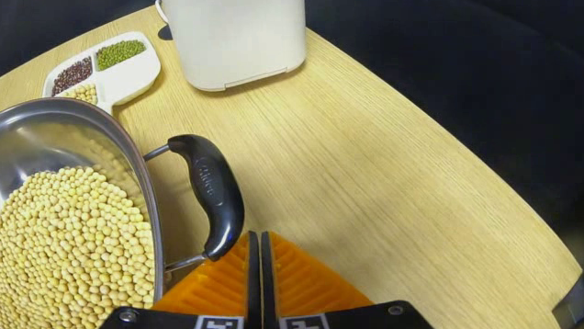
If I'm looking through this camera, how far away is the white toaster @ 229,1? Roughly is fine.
0.18 meters
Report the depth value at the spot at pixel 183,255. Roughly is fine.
0.18 meters
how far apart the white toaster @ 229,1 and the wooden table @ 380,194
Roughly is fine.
0.19 meters
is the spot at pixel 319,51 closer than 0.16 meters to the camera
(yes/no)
No
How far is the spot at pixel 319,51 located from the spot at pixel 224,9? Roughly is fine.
0.14 meters
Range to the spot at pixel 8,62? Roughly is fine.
0.34 meters
